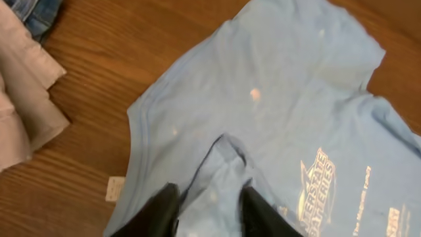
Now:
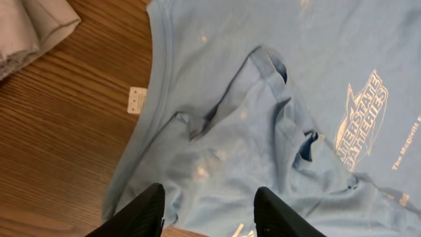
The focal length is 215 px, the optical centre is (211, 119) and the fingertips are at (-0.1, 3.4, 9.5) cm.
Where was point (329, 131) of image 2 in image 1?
[290, 203]
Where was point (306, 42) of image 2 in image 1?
[260, 129]
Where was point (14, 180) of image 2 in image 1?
out of view
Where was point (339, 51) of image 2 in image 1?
[288, 134]
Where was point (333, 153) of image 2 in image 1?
[297, 225]
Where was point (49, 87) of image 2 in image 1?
[32, 181]
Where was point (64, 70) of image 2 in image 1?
[49, 165]
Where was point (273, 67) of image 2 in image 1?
[235, 152]
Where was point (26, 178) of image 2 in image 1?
out of view
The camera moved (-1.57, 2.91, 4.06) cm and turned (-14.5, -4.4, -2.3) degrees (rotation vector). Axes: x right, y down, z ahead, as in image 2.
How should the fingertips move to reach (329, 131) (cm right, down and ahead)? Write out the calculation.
In image 1: (290, 203)
Lens distortion: small
With the camera's turn undone = (290, 203) rotated by (14.5, 4.4, 2.3) degrees = (301, 150)
Disparity in x = 301 - 329 = -28 px
Pixels from centre = 301 - 211 = 90 px
Depth = (focal length × move right - pixels from centre × move ahead) / disparity = (215 × (-1.57) - 90 × 4.06) / (-28) = (-337.55 - 365.4) / (-28) = -702.95 / (-28) = 25.1 cm
Right of the camera = (x - centre x) × depth / focal length = (329 - 211) × 25.1 / 215 = 13.8 cm
Down from the camera = (y - centre y) × depth / focal length = (131 - 119) × 25.1 / 215 = 1.4 cm
Offset = (right, down, depth) - fingertips = (13.8, 1.4, 25.1) - (-0.1, 3.4, 9.5) = (13.9, -2.0, 15.6) cm
Would the fingertips close on that exact spot? no
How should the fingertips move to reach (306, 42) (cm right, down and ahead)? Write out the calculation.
In image 1: (260, 129)
Lens distortion: small
With the camera's turn undone = (260, 129) rotated by (14.5, 4.4, 2.3) degrees = (280, 76)
Disparity in y = 76 - 42 = 34 px
Pixels from centre = 76 - 119 = -43 px
Depth = (focal length × move down - pixels from centre × move ahead) / disparity = (215 × 2.91 - (-43) × 4.06) / 34 = (625.65 - (-174.58)) / 34 = 800.23 / 34 = 23.5 cm
Right of the camera ≈ 10.6 cm
Down from the camera ≈ -8.5 cm
Offset = (right, down, depth) - fingertips = (10.6, -8.5, 23.5) - (-0.1, 3.4, 9.5) = (10.7, -11.9, 14.0) cm
Would the fingertips close on that exact spot? no
